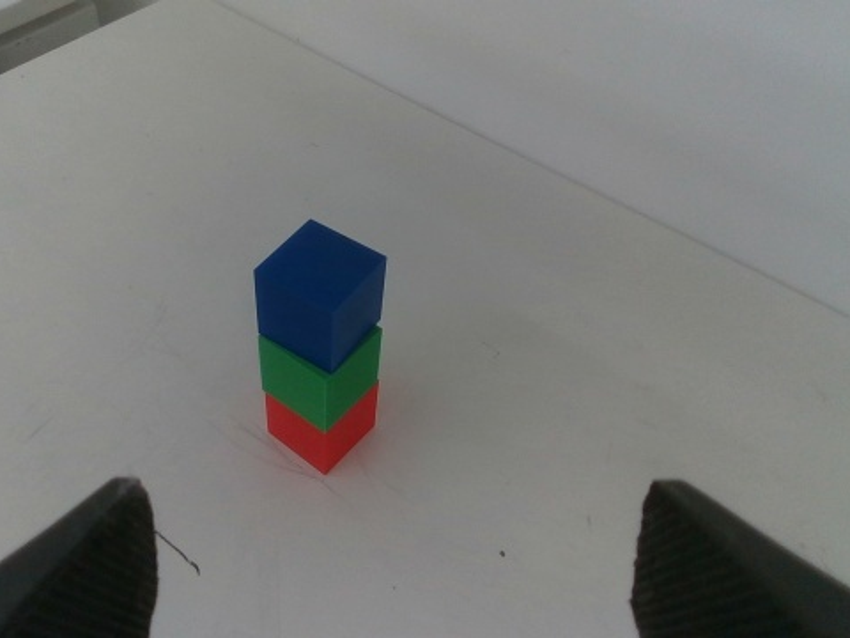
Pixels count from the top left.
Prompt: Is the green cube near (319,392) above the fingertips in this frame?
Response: yes

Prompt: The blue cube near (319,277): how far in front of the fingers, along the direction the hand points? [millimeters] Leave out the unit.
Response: 292

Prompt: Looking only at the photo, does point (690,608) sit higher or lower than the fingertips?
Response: lower

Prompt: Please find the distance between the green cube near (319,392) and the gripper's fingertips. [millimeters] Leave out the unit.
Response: 325

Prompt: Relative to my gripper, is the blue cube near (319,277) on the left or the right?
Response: left

